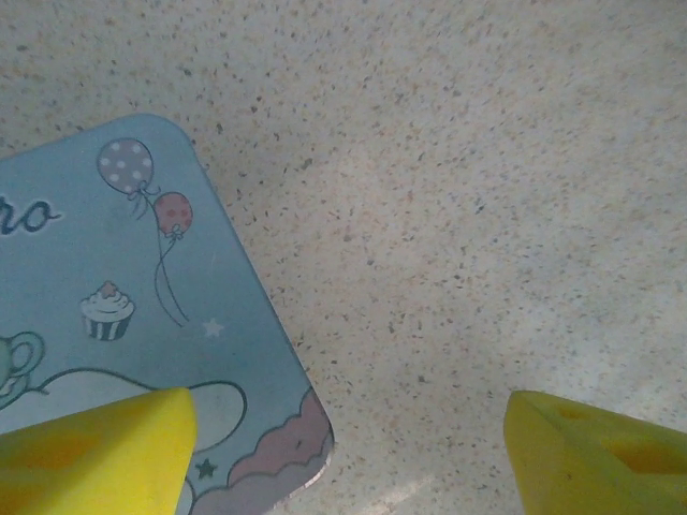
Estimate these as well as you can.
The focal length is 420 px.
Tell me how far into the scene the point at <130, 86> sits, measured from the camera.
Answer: 200 millimeters or so.
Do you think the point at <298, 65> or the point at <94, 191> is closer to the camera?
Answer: The point at <94, 191>.
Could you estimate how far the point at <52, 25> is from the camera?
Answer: Estimated at 194 millimeters.
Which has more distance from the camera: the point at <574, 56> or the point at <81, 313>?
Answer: The farther one is the point at <574, 56>.
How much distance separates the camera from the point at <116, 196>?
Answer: 123 millimeters from the camera.
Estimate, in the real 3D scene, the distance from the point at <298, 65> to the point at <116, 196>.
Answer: It comes to 137 millimeters.
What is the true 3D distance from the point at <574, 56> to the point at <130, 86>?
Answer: About 268 millimeters.
